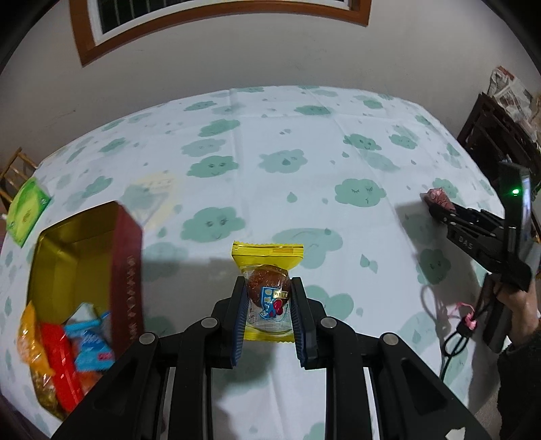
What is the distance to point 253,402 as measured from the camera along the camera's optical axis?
0.426 ft

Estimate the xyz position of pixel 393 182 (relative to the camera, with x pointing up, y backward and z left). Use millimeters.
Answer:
(67, -253, -175)

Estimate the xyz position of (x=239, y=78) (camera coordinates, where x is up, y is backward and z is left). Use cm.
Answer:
(79.2, -86.8, 15.7)

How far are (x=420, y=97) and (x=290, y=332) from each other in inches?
68.73

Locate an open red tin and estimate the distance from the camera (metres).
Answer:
(126,257), 0.163 metres

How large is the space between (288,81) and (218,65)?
38.8 centimetres

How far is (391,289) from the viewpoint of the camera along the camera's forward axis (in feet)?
0.586

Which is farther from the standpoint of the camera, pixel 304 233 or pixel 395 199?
pixel 395 199

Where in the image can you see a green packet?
[26, 211]

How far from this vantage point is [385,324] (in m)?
0.162

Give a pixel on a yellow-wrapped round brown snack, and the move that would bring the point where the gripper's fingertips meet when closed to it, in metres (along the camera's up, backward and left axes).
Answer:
(266, 289), offset (0.004, 0.024, 0.001)

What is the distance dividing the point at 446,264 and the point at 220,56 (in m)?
1.155

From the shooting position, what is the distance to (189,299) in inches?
6.91

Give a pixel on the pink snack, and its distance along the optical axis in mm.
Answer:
[438, 198], 214 mm

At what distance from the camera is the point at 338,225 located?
217 millimetres

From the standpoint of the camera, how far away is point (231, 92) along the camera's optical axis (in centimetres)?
39.5

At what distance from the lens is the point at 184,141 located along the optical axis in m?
0.295

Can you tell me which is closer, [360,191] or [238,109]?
[360,191]

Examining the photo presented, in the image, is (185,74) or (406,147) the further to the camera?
(185,74)

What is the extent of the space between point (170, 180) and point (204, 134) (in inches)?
4.23

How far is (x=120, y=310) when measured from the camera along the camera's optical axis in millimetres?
129
